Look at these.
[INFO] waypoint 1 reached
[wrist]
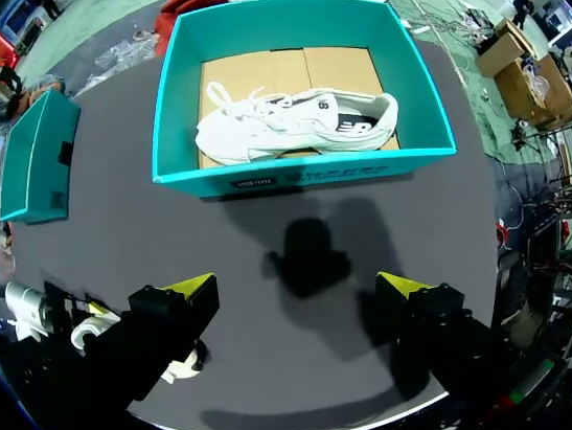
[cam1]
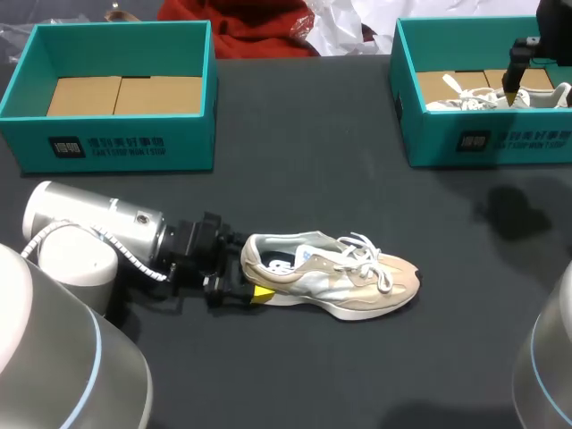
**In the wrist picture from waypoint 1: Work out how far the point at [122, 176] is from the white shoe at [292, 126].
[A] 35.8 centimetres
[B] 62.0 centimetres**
A

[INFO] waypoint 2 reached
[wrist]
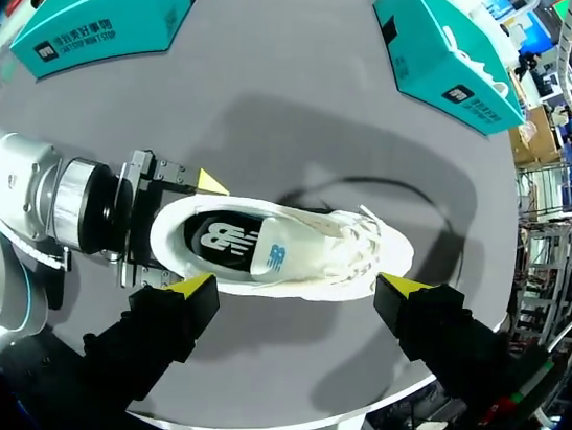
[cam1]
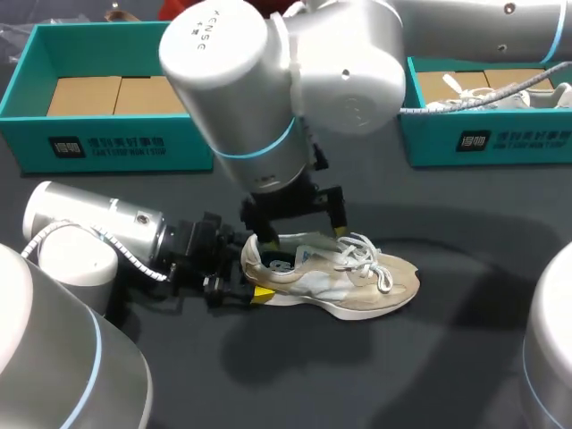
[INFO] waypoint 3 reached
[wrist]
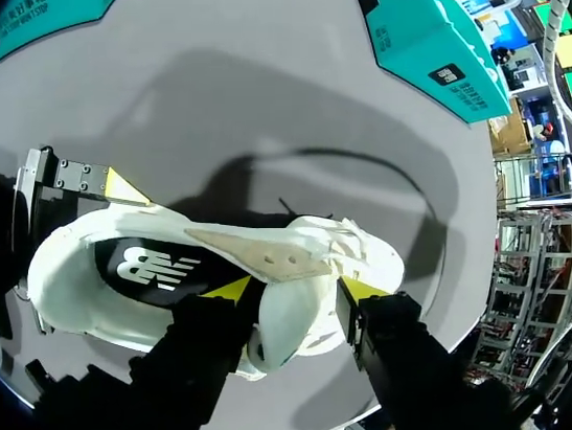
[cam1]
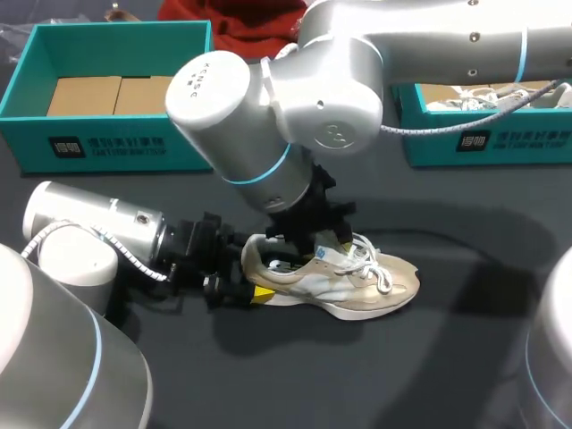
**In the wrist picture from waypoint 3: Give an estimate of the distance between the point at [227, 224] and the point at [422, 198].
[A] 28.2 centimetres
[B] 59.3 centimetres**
A

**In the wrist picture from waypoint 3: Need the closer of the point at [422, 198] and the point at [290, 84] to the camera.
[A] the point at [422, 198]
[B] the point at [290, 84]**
B

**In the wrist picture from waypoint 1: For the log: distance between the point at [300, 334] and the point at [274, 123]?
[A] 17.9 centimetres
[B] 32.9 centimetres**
B

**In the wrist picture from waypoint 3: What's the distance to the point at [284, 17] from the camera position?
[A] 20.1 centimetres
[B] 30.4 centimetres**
A

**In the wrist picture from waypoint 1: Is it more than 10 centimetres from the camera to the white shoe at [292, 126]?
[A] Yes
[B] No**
A

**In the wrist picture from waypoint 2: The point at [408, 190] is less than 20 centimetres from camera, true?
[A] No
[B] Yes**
A

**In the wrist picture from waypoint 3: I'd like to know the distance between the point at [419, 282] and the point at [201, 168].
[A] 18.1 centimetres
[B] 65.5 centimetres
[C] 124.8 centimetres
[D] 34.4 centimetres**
D

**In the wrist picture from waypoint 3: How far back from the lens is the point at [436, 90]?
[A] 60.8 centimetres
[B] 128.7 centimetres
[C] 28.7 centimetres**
C

